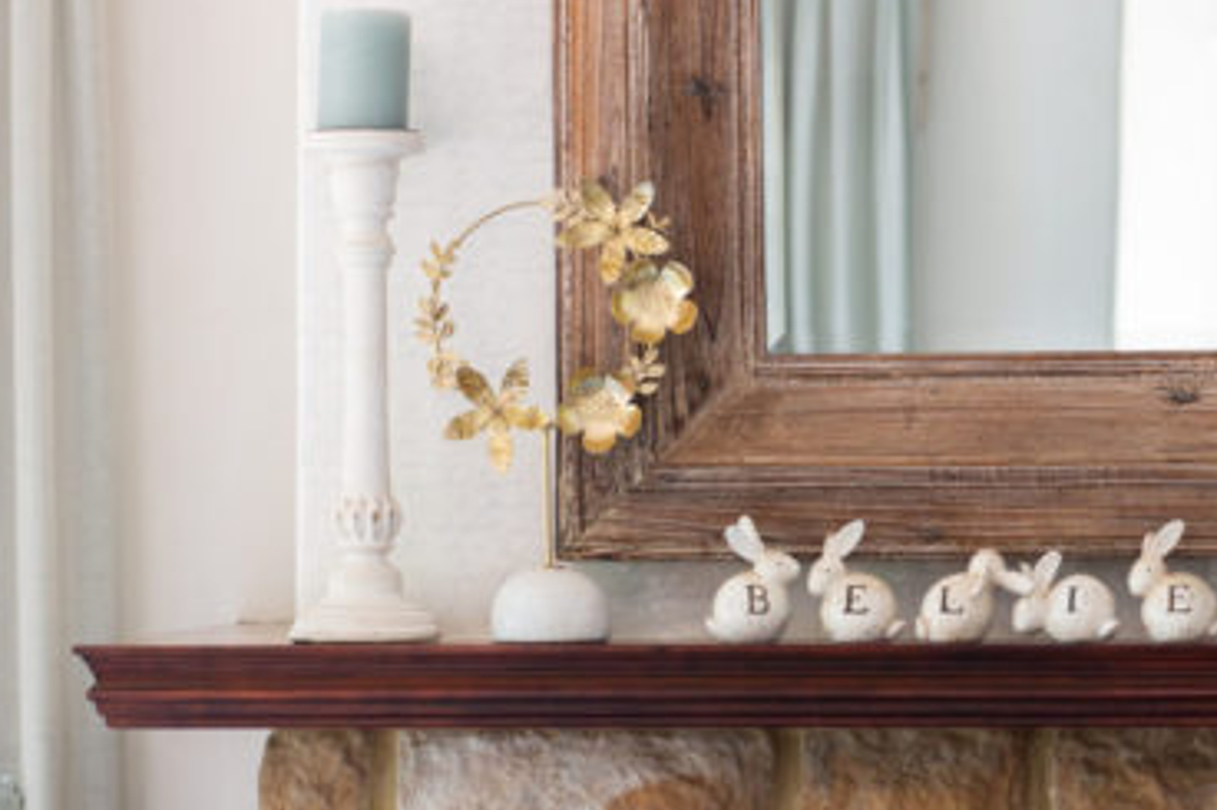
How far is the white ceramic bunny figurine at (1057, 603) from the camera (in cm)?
244.5
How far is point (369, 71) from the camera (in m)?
2.539
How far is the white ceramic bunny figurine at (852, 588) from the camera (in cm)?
246.3
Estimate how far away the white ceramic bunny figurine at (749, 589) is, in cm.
249.0
